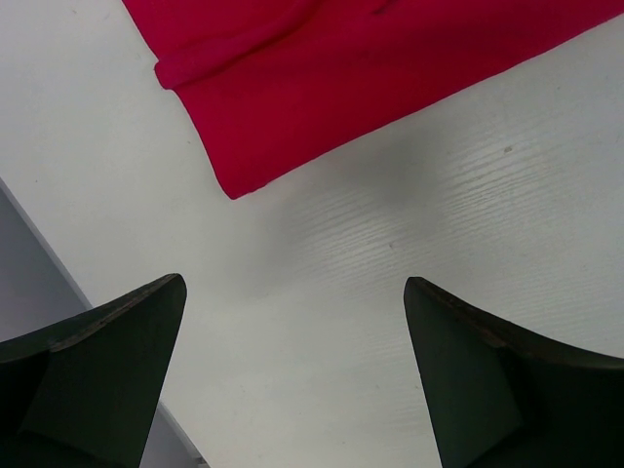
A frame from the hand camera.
<question>Are the camera and point (x=143, y=342) separated by more than 4.9 cm?</question>
<answer>yes</answer>
<question>Out of point (x=561, y=38) and point (x=121, y=386), which is closer in? Tell me briefly.</question>
<answer>Point (x=121, y=386), by the look of it.</answer>
<question>Could you figure out which of point (x=311, y=441) and point (x=29, y=43) is farther away? Tell me briefly.</question>
<answer>Point (x=311, y=441), I'd say.</answer>
<question>How much distance separates the camera from point (x=134, y=218)? Tell me briefly.</question>
<answer>Roughly 24.7 cm.</answer>
<question>How far from the camera would you say point (x=61, y=70) is? Tell me briefly.</question>
<answer>21.8 cm or so.</answer>
<question>Find the real distance, not the image one, between point (x=61, y=70) and point (x=29, y=43). Tell me briefly.</question>
<answer>Roughly 2.2 cm in a straight line.</answer>
<question>need distance point (x=134, y=218) to point (x=311, y=441)
Tell me briefly.</question>
<answer>Roughly 21.0 cm.</answer>
